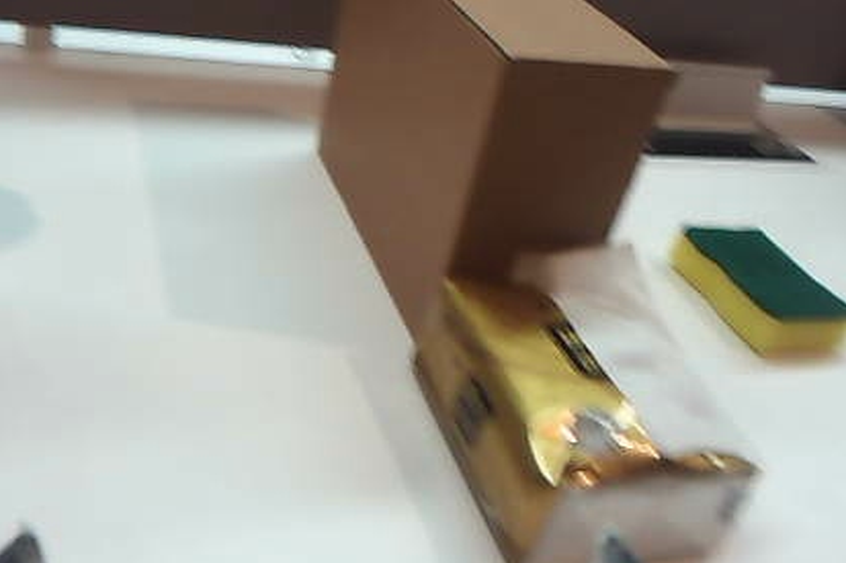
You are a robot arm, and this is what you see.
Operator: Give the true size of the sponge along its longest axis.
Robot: 11.5cm.
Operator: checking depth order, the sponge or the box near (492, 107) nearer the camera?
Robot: The box.
